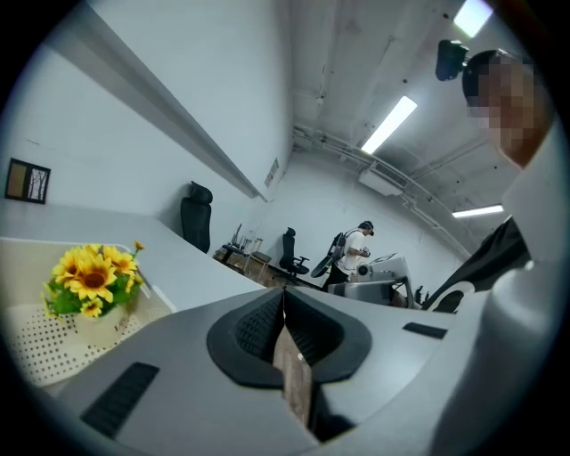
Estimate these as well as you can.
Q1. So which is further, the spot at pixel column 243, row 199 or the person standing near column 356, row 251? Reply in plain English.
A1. The spot at pixel column 243, row 199 is deeper.

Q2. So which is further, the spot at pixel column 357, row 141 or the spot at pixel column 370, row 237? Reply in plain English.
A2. The spot at pixel column 370, row 237 is deeper.

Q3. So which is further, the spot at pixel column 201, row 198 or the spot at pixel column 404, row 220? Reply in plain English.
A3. The spot at pixel column 404, row 220 is deeper.

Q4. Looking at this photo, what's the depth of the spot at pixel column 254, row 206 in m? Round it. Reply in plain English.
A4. I'd say 2.5m.

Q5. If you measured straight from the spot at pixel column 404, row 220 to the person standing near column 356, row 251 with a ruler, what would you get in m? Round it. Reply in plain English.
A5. About 2.3m, straight-line.

